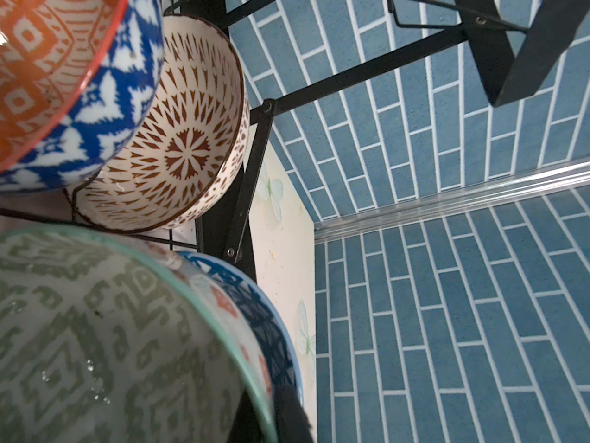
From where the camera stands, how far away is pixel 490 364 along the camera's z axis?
491mm

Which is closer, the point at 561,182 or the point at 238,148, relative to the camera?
the point at 238,148

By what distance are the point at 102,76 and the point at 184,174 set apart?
0.117 m

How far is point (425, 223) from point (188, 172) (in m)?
0.580

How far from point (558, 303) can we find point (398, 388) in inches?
10.34

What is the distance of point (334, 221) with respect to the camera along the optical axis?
72.1 cm

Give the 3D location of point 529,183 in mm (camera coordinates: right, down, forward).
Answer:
(419, -64, 611)

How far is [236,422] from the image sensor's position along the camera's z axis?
0.076 metres

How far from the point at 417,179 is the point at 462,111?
0.143 m

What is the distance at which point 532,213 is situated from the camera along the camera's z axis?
0.598 meters

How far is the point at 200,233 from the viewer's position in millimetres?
246

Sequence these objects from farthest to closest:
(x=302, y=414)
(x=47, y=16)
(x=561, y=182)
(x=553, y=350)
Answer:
(x=561, y=182) → (x=553, y=350) → (x=47, y=16) → (x=302, y=414)

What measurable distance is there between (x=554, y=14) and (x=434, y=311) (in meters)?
0.512

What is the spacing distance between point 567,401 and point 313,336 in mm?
335

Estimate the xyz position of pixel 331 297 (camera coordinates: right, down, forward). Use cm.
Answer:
(7.2, 14.6, 65.4)

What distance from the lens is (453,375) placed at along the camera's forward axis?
499mm

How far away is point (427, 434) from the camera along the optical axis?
46.9 centimetres

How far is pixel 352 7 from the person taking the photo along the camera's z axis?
0.416 meters

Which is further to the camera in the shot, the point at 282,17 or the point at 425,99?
the point at 425,99

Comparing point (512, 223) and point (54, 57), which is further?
point (512, 223)

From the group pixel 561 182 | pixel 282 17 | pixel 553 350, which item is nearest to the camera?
pixel 282 17

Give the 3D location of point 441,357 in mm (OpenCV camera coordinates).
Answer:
(227, 201, 519)

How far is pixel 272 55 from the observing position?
1.506 ft
